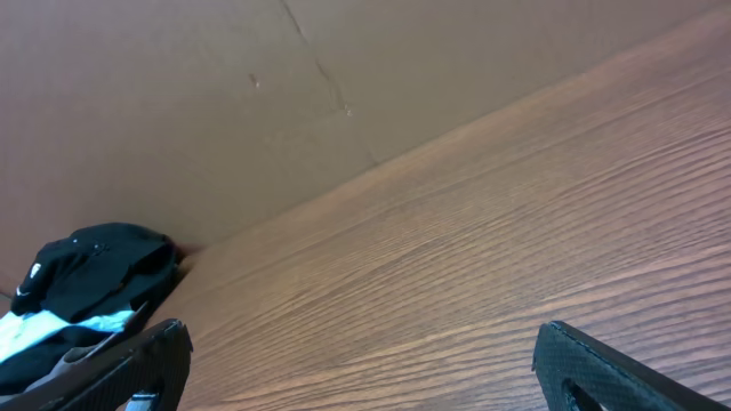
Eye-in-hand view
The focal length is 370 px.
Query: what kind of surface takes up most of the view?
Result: it's a brown wooden surface with dark grain lines running across it.
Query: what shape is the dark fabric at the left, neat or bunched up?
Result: a bunched-up, irregular heap
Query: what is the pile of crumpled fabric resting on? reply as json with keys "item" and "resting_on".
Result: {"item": "pile of crumpled fabric", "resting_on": "wooden surface"}
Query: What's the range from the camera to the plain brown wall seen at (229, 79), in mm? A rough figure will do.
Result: 569mm
